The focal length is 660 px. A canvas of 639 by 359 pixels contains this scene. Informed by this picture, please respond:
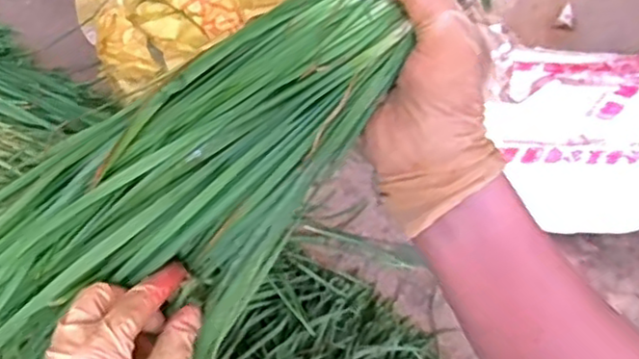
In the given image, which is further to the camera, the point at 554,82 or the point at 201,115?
the point at 554,82

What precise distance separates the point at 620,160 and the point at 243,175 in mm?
886

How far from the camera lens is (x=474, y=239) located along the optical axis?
348mm

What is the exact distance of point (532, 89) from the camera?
958mm

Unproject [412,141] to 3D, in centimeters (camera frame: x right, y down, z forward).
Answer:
(4.2, -1.8, 33.2)

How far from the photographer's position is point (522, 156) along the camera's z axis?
107.5cm

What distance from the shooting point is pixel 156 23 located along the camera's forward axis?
1414 mm

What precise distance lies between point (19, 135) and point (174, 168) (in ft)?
1.806

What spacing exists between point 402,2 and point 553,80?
27.32 inches

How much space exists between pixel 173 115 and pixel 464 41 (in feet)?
0.472

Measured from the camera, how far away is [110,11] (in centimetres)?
137.8

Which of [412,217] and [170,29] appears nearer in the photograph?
[412,217]

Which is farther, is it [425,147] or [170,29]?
[170,29]

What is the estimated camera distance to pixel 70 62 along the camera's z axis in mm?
1415

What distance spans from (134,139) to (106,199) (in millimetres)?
37

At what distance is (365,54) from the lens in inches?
13.04

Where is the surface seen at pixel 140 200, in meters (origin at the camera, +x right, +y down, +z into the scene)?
(-0.096, 0.011, 0.344)

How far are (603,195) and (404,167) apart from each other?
2.997 ft

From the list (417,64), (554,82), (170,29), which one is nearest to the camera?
(417,64)

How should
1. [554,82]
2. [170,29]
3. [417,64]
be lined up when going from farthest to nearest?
1. [170,29]
2. [554,82]
3. [417,64]

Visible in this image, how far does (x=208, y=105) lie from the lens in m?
0.330

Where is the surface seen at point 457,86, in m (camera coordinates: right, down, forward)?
(0.061, -0.043, 0.325)

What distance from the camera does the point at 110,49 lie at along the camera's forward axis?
134.0 cm
